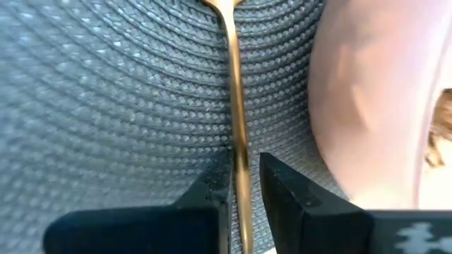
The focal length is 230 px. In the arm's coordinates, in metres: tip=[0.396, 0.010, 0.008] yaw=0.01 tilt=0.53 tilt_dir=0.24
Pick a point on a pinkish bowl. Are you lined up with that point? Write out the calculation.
Pinkish bowl: pixel (382, 106)
Going straight down, the gripper lands at: (244, 164)
Error right in the image ≈ 0.033 m
Error up in the image ≈ 0.032 m
Image right, in the arm's axes = (cos(yaw), sin(yaw)) = (cos(0.01), sin(0.01)) = (1.000, 0.010)
Image up, in the arm's axes = (-sin(yaw), cos(yaw)) = (-0.010, 1.000)
Move = error right * image right + error up * image up = 0.033 * (1.000, 0.010) + 0.032 * (-0.010, 1.000) = (0.033, 0.032) m
Goal = tip + move = (0.396, 0.010) + (0.033, 0.032) = (0.429, 0.042) m
Length of the move = sqrt(0.033^2 + 0.032^2) = 0.046 m
Lined up (within 0.02 m)? 0.046 >= 0.02, so no
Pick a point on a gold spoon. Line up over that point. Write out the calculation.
Gold spoon: pixel (235, 106)
Going straight down, the gripper lands at: (244, 164)
Error right in the image ≈ -0.004 m
Error up in the image ≈ 0.029 m
Image right, in the arm's axes = (cos(yaw), sin(yaw)) = (cos(0.01), sin(0.01)) = (1.000, 0.010)
Image up, in the arm's axes = (-sin(yaw), cos(yaw)) = (-0.010, 1.000)
Move = error right * image right + error up * image up = -0.004 * (1.000, 0.010) + 0.029 * (-0.010, 1.000) = (-0.004, 0.029) m
Goal = tip + move = (0.396, 0.010) + (-0.004, 0.029) = (0.392, 0.039) m
Length of the move = sqrt((-0.004)^2 + 0.029^2) = 0.029 m
Lined up already (within 0.02 m)? 0.029 >= 0.02, so no
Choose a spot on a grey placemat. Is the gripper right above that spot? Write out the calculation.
Grey placemat: pixel (106, 106)
Going straight down, the gripper lands at: (244, 164)
Error right in the image ≈ -0.056 m
Error up in the image ≈ 0.033 m
Image right, in the arm's axes = (cos(yaw), sin(yaw)) = (cos(0.01), sin(0.01)) = (1.000, 0.010)
Image up, in the arm's axes = (-sin(yaw), cos(yaw)) = (-0.010, 1.000)
Move = error right * image right + error up * image up = -0.056 * (1.000, 0.010) + 0.033 * (-0.010, 1.000) = (-0.056, 0.032) m
Goal = tip + move = (0.396, 0.010) + (-0.056, 0.032) = (0.340, 0.042) m
Length of the move = sqrt((-0.056)^2 + 0.032^2) = 0.064 m
Lined up (within 0.02 m)? 0.064 >= 0.02, so no
